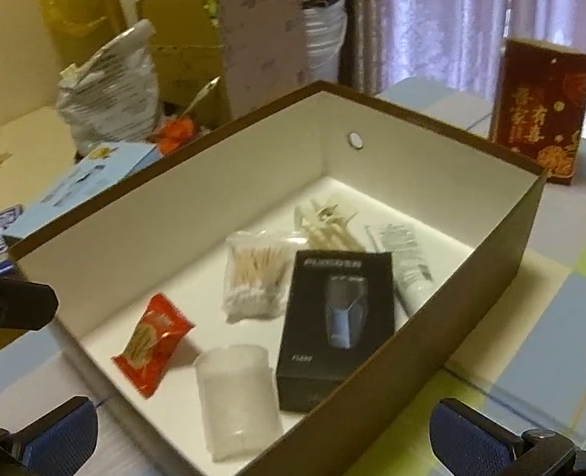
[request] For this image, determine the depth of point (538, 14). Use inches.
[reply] 49.8
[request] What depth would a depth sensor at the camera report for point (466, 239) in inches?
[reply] 18.1
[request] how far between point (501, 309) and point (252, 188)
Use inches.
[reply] 9.9
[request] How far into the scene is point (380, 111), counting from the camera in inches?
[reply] 18.1
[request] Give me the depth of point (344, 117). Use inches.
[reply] 19.5
